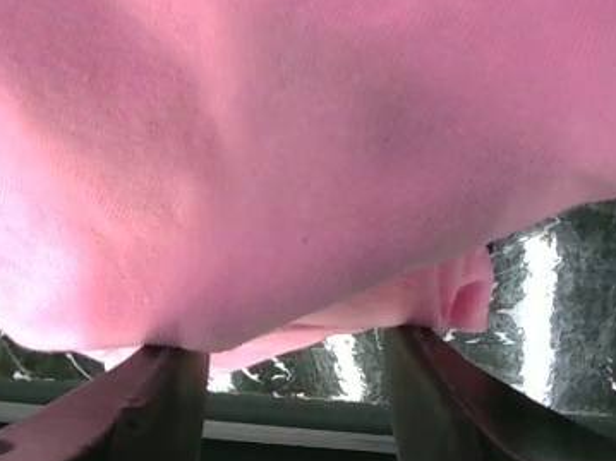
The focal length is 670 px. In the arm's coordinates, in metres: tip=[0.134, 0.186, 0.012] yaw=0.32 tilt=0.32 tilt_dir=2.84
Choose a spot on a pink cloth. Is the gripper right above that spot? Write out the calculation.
Pink cloth: at (187, 84)
Spot straight below the gripper: (295, 326)
Error right in the image ~ -0.012 m
Error up in the image ~ 0.064 m
Image right, in the arm's axes = (cos(yaw), sin(yaw)) = (cos(0.32), sin(0.32)) = (0.949, 0.315)
Image up, in the arm's axes = (-sin(yaw), cos(yaw)) = (-0.315, 0.949)
Move = error right * image right + error up * image up = -0.012 * (0.949, 0.315) + 0.064 * (-0.315, 0.949) = (-0.032, 0.057) m
New position = tip + move = (0.134, 0.186) + (-0.032, 0.057) = (0.102, 0.243) m
Distance to move = sqrt((-0.032)**2 + 0.057**2) = 0.065 m
Lined up (within 0.02 m)? 0.065 >= 0.02, so no
